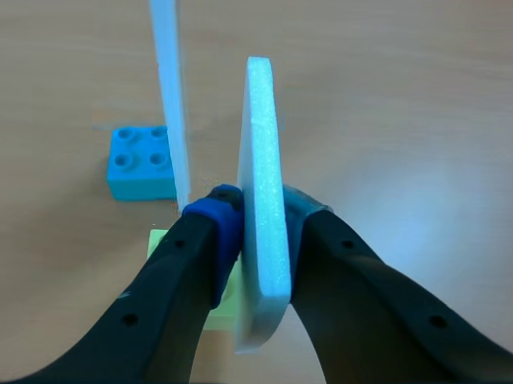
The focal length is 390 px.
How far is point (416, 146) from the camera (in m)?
0.21
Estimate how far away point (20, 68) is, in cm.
24.0
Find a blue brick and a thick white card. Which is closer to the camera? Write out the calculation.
Blue brick: at (140, 163), depth ≈ 17.6 cm
Thick white card: at (263, 197), depth ≈ 9.5 cm
Comparison: 9.5 < 17.6
Answer: thick white card
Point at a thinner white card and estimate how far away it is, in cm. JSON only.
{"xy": [164, 50], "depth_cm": 9.7}
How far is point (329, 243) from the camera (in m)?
0.09
